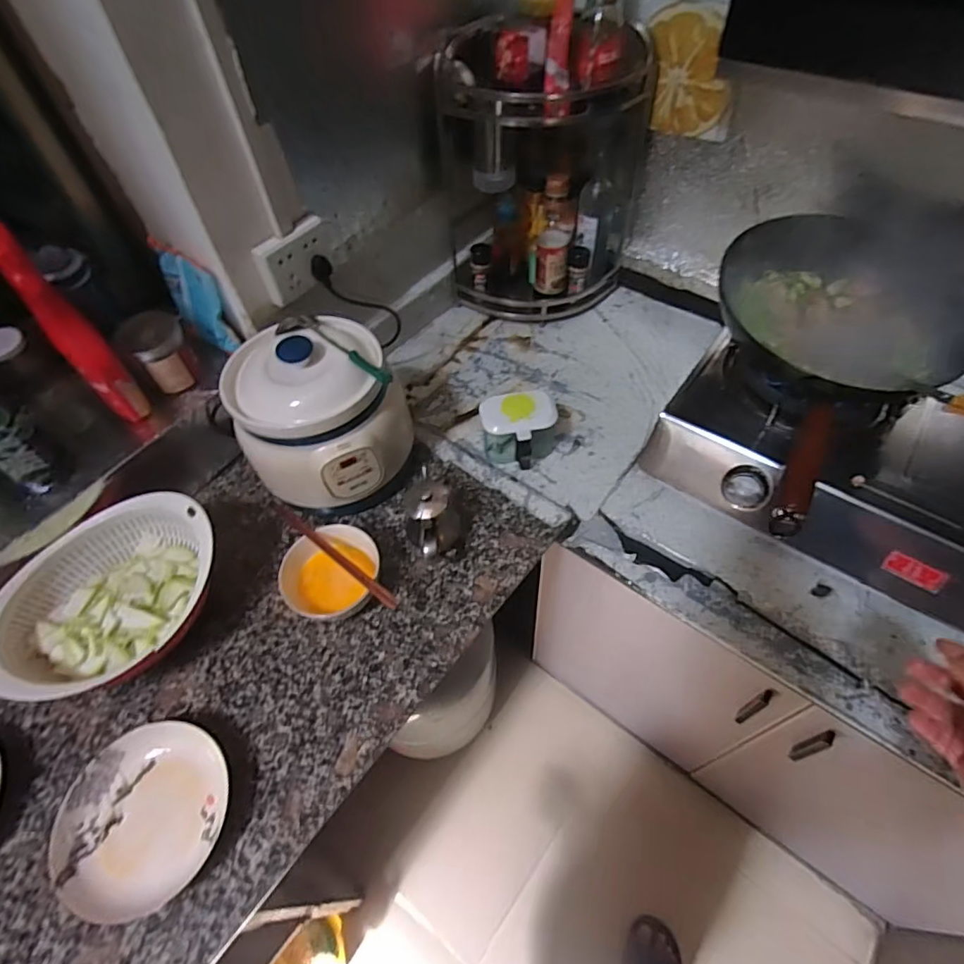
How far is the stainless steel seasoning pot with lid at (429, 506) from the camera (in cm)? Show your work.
Edge pixels: (423, 464), (449, 552)
Actual size ~ 12.5 cm
Size in pixels = sqrt((449 - 423)**2 + (552 - 464)**2) = 92 px
Focal length ~ 550 px
Depth = focal length * actual size / size in pixels = 550 * 12.5 / 92 = 74.7 cm
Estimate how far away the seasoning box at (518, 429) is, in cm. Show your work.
Edge pixels: (479, 419), (558, 419)
Actual size ~ 12.5 cm
Size in pixels = 558 - 479 = 79 px
Depth = focal length * actual size / size in pixels = 550 * 12.5 / 79 = 87.0 cm
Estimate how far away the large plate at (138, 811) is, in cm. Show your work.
Edge pixels: (137, 727), (137, 920)
Actual size ~ 21.1 cm
Size in pixels = 920 - 727 = 193 px
Depth = focal length * actual size / size in pixels = 550 * 21.1 / 193 = 60.1 cm
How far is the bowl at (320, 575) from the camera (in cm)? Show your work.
Edge pixels: (278, 572), (379, 572)
Actual size ~ 13.7 cm
Size in pixels = 379 - 278 = 101 px
Depth = focal length * actual size / size in pixels = 550 * 13.7 / 101 = 74.6 cm
